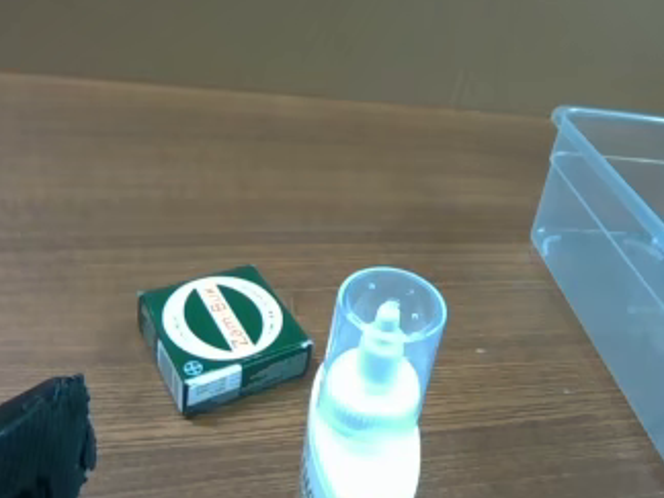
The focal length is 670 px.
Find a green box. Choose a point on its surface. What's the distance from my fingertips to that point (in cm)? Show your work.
Where the fingertips would meet: pixel (407, 411), depth: about 9.5 cm
Green box: pixel (230, 345), depth: about 30.8 cm
Ahead = object depth - fingertip depth = 30.8 - 9.5 = 21.3 cm
Right of the fingertips: about -8.4 cm
Down from the fingertips: about 4.5 cm
Straight-line distance = sqrt(ahead^2 + right^2 + down^2) = sqrt(21.3^2 + (-8.4)^2 + 4.5^2) = 23.3 cm
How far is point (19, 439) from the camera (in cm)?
7.9
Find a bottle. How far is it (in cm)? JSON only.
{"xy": [388, 318], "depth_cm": 17.7}
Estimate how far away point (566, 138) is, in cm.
43.4
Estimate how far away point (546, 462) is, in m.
0.317
